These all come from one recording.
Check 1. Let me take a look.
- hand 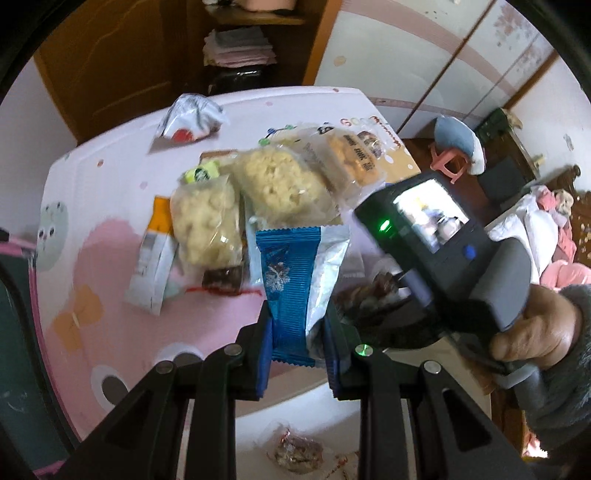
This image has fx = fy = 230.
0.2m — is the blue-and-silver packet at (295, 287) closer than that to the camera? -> Yes.
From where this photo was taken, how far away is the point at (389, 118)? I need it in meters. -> 1.078m.
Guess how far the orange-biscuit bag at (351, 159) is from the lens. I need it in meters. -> 0.239m.
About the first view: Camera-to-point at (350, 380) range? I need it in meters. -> 0.067m.
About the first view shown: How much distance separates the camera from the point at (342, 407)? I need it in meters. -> 0.209m.
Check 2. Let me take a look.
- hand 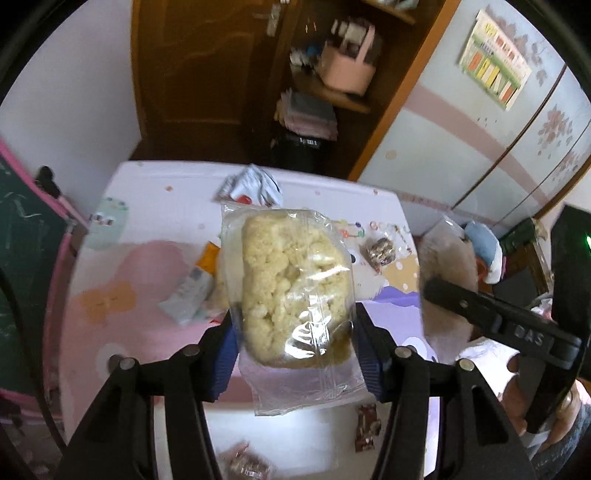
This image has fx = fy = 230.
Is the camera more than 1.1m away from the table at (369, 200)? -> No.
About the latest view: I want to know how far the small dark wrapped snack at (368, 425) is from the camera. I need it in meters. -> 0.241m.
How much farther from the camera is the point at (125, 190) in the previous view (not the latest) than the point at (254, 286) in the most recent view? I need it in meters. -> 0.136m.
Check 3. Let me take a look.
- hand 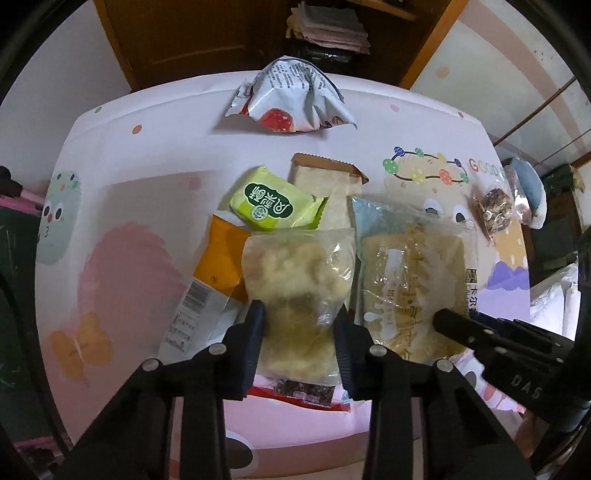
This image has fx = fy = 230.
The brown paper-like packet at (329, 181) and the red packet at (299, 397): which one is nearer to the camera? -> The red packet.
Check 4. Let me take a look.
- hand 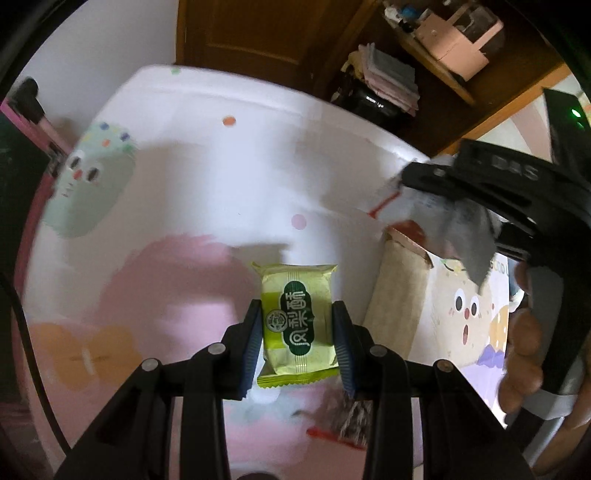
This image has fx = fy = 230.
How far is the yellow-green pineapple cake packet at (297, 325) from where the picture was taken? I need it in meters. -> 0.107m.
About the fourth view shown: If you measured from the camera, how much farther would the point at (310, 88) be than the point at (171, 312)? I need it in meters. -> 0.938m.
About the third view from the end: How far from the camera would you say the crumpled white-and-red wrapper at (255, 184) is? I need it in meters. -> 0.354m.
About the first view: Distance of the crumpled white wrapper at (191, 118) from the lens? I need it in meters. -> 0.234m.
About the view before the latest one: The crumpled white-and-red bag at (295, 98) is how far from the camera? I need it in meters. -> 0.145m.
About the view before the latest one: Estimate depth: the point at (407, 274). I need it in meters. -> 0.141m.
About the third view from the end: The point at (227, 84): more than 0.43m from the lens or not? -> Yes.
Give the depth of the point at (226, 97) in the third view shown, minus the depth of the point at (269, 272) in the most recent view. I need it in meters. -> 0.072m.
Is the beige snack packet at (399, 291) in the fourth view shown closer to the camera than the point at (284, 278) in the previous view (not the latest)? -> No.
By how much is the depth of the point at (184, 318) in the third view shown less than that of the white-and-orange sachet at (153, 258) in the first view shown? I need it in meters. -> 0.072m.
